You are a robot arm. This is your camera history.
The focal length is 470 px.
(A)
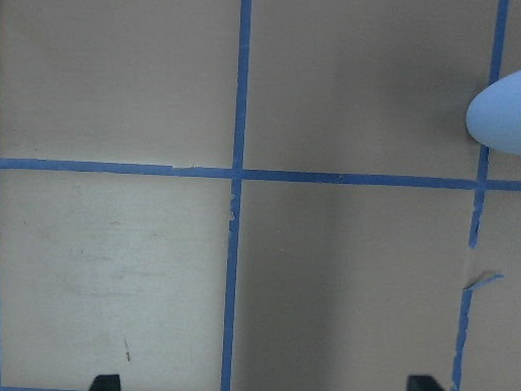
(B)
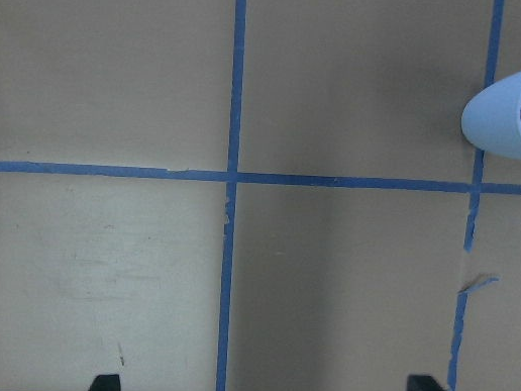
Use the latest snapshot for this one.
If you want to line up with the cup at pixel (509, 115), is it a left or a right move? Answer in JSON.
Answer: {"estimate": "right"}
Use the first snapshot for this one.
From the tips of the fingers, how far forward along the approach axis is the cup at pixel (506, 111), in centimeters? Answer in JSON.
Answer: {"estimate_cm": 22.7}
